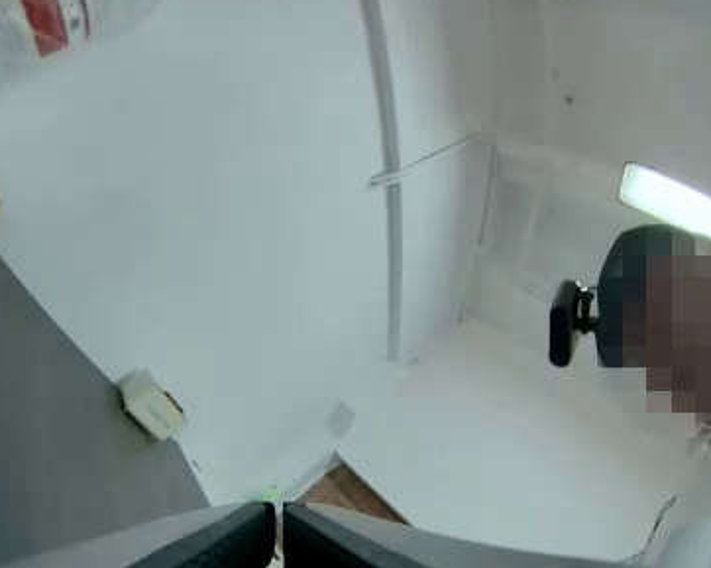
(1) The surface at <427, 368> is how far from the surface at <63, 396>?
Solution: approx 7.2 ft
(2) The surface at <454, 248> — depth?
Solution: Approximately 6.6 ft.
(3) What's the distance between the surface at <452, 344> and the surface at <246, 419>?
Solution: Estimated: 5.8 ft.
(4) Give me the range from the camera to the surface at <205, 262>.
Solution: Roughly 2.8 ft from the viewpoint.
